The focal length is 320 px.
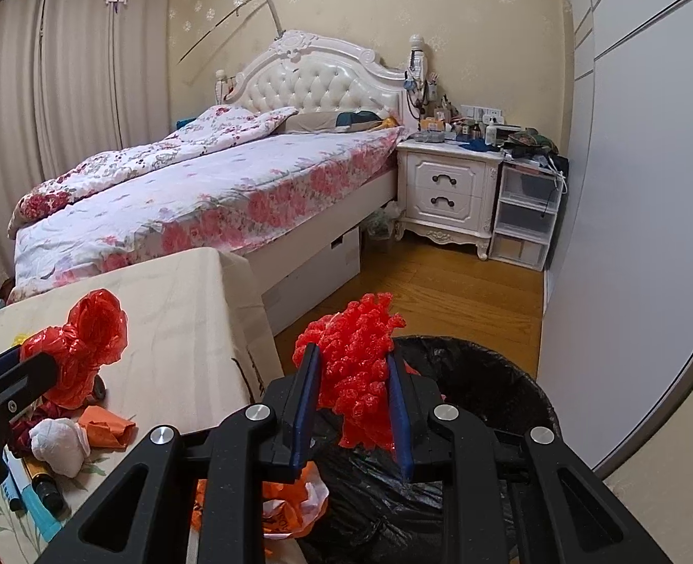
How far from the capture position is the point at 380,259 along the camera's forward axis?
1611 mm

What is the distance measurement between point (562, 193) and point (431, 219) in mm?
707

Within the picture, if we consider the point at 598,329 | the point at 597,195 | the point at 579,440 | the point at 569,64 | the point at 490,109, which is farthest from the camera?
the point at 490,109

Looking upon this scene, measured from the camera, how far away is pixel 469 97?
5.037ft

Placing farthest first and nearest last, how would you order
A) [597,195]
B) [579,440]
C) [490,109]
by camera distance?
[490,109] > [597,195] > [579,440]

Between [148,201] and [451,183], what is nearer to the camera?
[148,201]

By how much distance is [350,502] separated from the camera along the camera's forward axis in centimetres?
26.3

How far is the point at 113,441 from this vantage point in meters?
0.159

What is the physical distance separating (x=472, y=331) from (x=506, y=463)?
1.179m

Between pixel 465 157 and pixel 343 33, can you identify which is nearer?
pixel 465 157

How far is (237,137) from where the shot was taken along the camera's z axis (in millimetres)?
1504

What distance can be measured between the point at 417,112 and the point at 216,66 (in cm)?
204.1

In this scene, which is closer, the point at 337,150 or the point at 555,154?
the point at 337,150

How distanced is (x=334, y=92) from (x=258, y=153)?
1.006 meters

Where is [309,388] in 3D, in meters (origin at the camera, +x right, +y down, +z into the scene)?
(-0.011, 0.032, 0.092)

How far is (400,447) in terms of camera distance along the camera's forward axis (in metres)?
0.074

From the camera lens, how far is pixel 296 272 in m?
1.138

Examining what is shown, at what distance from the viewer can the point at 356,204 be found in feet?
4.363

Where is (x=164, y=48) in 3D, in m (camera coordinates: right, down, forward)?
(-1.820, -2.275, 2.099)

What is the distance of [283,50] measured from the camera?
185.2cm

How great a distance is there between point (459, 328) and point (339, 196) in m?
0.682

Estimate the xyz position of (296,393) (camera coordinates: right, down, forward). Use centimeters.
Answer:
(-1.5, 3.3, 8.8)

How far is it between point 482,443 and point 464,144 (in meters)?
1.648
